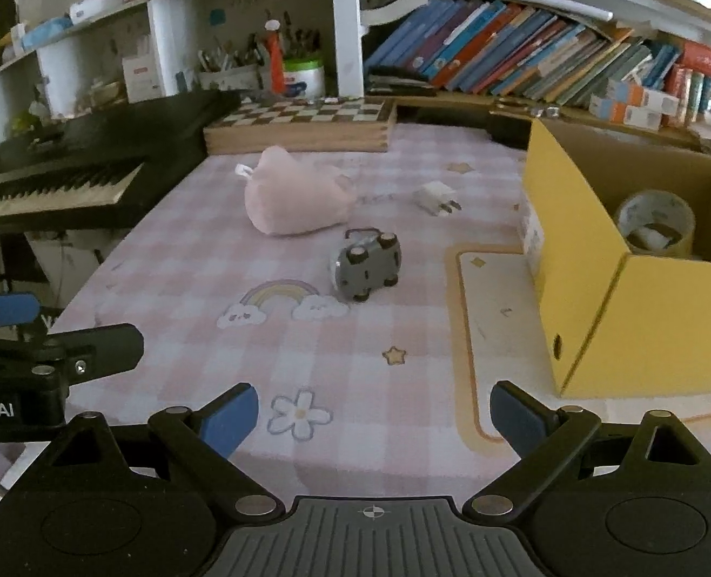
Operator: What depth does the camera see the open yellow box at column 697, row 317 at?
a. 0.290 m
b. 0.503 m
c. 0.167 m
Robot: c.
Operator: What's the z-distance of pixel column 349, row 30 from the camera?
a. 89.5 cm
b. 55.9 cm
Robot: b.
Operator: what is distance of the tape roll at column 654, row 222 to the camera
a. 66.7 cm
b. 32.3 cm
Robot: b.
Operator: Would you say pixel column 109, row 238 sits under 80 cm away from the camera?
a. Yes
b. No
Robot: b.
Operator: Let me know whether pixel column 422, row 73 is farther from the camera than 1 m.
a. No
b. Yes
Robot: a.
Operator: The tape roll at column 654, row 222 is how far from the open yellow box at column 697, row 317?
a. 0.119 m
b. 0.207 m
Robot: b.
